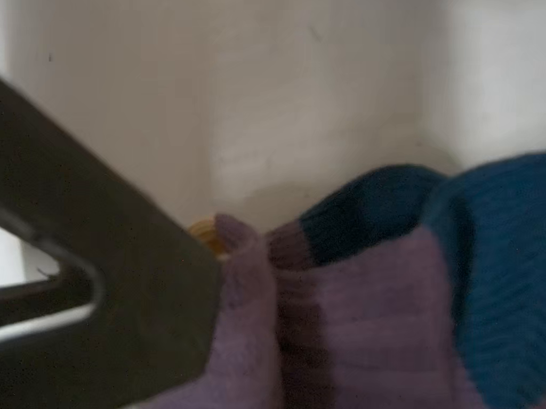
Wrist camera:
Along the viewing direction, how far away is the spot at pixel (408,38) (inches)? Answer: The depth is 3.4 inches.
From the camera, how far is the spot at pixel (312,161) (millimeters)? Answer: Roughly 94 millimeters.
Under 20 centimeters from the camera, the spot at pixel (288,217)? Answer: Yes
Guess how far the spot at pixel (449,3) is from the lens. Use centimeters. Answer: Depth: 8.5 centimeters.
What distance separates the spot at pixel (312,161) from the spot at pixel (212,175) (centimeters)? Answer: roughly 2.7 centimeters
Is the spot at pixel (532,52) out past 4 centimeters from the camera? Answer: Yes
